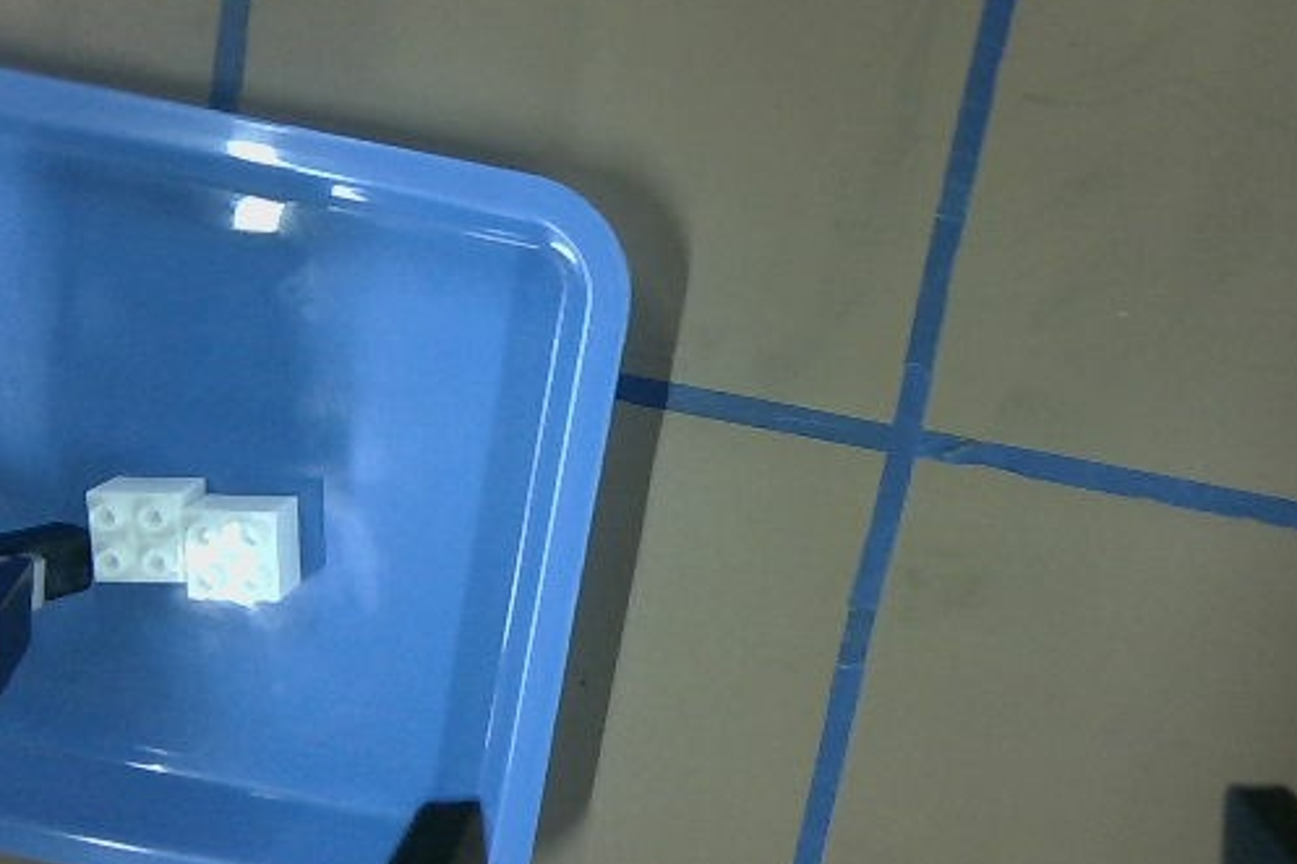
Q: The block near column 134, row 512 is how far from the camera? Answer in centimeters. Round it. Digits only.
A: 41
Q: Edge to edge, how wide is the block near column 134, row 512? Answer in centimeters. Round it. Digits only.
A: 3
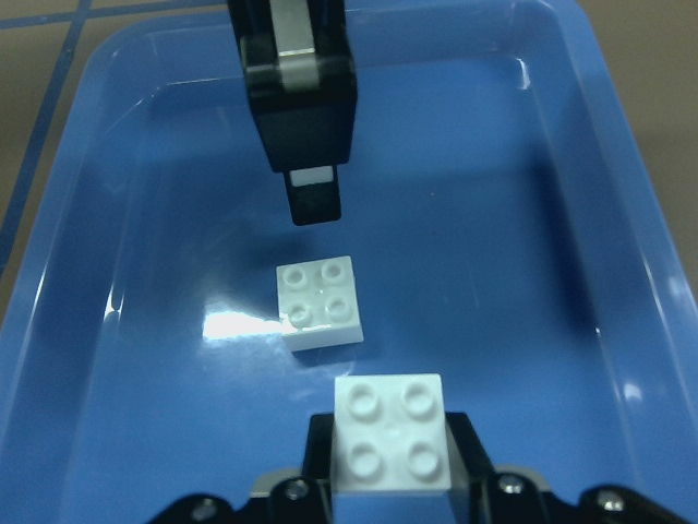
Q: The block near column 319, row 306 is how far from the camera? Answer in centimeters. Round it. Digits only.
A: 21
